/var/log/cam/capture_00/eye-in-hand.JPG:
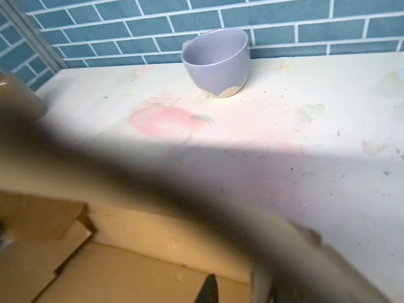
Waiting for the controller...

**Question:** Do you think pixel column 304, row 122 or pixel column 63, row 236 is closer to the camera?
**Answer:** pixel column 63, row 236

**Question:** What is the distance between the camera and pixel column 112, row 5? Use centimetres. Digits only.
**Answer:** 57.8

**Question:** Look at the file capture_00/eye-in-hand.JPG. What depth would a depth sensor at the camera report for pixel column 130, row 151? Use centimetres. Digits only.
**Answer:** 41.4

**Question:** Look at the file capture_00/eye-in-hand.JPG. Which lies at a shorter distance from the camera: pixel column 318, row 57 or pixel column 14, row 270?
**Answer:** pixel column 14, row 270

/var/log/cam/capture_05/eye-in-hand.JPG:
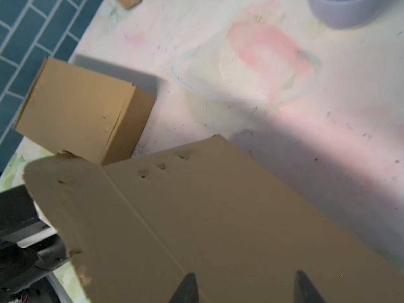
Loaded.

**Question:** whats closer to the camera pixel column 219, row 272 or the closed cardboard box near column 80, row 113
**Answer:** pixel column 219, row 272

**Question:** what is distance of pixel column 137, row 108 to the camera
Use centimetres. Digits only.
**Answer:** 43.2

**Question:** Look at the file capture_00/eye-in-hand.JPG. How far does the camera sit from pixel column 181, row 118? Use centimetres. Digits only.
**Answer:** 42.6

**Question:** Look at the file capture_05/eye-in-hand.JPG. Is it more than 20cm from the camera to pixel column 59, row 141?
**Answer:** yes

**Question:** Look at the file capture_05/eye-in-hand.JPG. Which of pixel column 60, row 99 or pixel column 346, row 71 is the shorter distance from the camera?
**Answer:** pixel column 346, row 71

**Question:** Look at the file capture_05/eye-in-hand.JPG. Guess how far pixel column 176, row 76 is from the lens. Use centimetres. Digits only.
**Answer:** 44.8

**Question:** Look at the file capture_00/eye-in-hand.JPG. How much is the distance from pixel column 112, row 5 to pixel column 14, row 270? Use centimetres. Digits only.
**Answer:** 53.2

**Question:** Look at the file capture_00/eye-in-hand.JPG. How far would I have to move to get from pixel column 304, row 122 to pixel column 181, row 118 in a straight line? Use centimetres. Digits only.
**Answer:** 21.4

